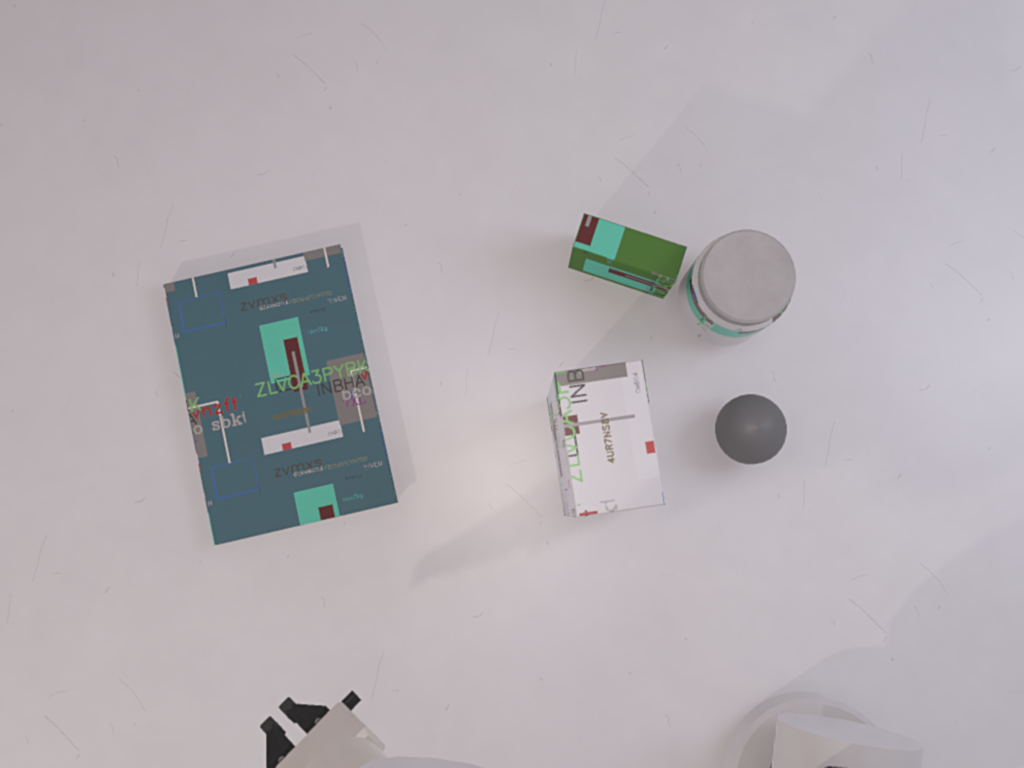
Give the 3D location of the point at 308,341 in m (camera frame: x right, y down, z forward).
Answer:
(-0.169, -0.035, 0.855)

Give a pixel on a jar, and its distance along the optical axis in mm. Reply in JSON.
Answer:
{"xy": [736, 287], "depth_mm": 771}

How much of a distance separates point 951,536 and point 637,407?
1.106 feet

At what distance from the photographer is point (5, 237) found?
879 millimetres

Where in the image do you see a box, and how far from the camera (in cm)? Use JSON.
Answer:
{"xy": [604, 440], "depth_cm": 68.7}

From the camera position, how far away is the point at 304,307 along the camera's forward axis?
2.815 ft

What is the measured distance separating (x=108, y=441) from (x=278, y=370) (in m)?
0.155

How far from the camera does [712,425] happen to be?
0.859 meters

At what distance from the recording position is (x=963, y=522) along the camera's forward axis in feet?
2.784

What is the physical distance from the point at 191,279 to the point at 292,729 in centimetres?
37.8

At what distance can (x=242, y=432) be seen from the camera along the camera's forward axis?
0.846m

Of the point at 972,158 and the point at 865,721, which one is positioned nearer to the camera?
the point at 865,721

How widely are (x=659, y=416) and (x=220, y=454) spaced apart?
0.363m

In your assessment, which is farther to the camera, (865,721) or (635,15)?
(635,15)

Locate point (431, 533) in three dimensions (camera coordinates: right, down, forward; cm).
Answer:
(-6.6, 12.3, 84.8)

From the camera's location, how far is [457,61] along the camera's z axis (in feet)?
2.944

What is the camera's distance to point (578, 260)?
83.9 centimetres

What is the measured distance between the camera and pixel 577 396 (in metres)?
0.691

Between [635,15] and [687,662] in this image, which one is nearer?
[687,662]
